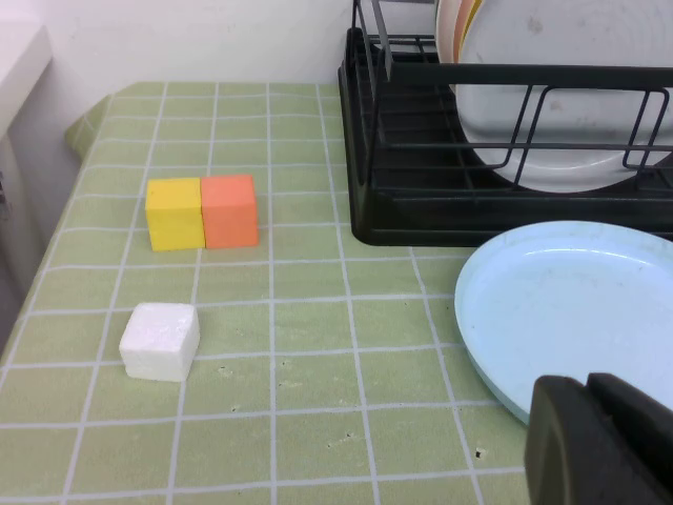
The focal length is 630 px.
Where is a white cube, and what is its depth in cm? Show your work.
Position in the image: (159, 341)
Edges: (121, 337), (198, 344)
Size in the image = √((198 - 121)² + (344 - 337)²) = 77 px
Real size ≈ 4.5 cm
Depth = focal length · real size / size in the image = 630 · 4.5 / 77 = 36.8 cm
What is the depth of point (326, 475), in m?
0.322
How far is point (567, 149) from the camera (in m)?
0.430
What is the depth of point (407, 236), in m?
0.464
